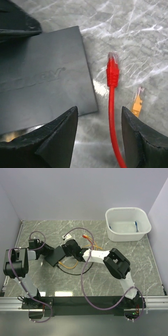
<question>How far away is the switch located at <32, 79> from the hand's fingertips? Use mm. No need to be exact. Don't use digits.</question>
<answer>Eighty-three millimetres.</answer>
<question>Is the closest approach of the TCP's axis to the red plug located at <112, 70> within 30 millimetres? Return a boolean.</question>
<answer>True</answer>
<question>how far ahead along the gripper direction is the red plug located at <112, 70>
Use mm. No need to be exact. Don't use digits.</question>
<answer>Fifty-three millimetres.</answer>
